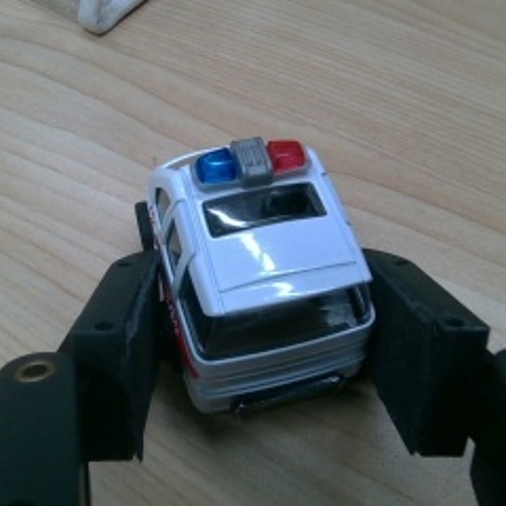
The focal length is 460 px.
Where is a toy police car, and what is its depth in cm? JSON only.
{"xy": [266, 275], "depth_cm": 7.7}
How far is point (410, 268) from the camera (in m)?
0.09
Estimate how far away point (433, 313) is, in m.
0.07
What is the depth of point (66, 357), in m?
0.07
